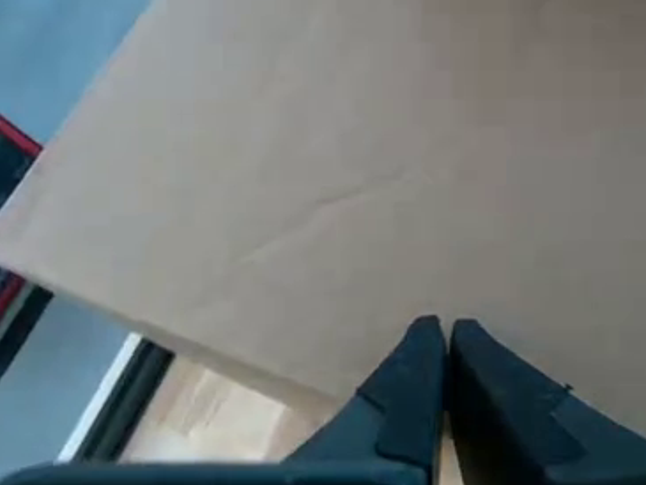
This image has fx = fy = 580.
Question: Depth estimate for the spot at [261, 50], please. Report lengths in mm. Leave out the unit.
Answer: 183

Question: Is the spot at [372, 445] more distant from the camera than 100 millimeters?
Answer: no

Question: I want to know how far the spot at [296, 73] is from the camera. Report lengths in mm. Leave out the unit.
Answer: 176

Question: Estimate the distance that separates the spot at [455, 23] and the spot at [206, 7]. Report lengths in mm. Leave out the unit.
Answer: 82

